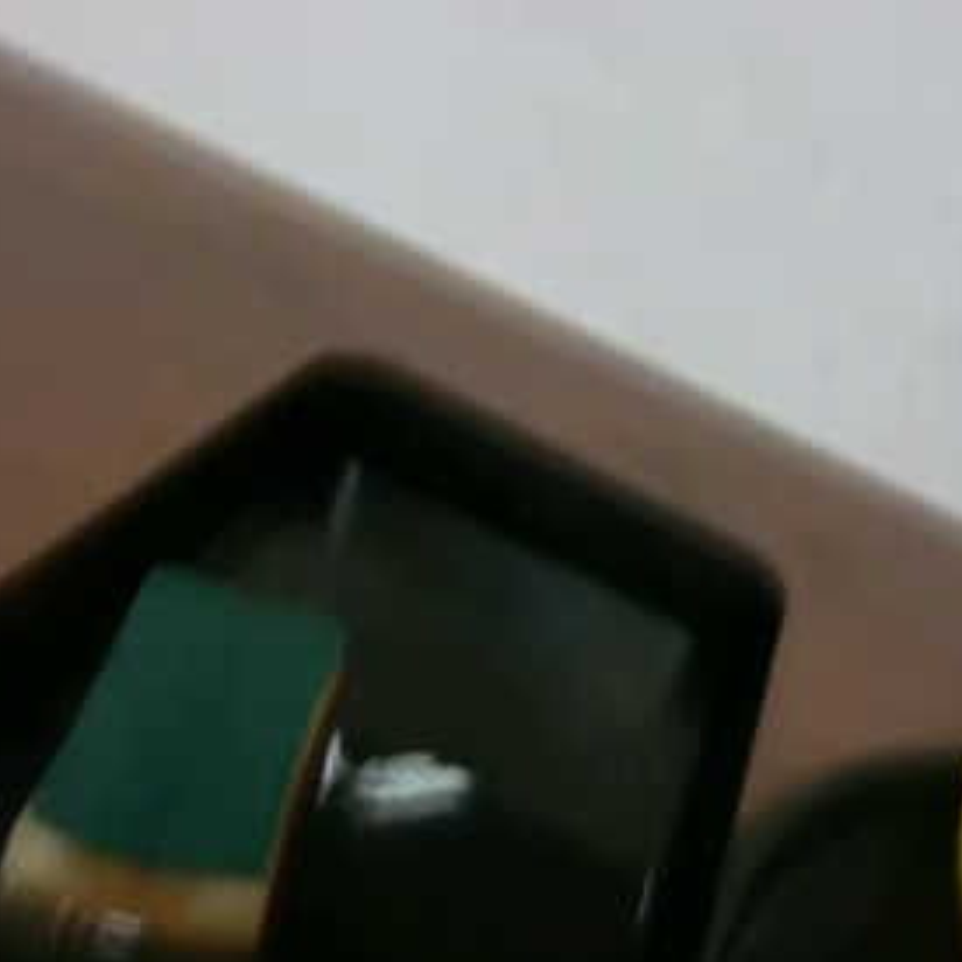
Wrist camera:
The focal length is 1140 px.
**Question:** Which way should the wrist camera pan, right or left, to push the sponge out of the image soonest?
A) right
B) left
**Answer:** A)

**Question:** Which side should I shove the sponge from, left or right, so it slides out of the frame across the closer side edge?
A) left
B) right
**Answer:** B)

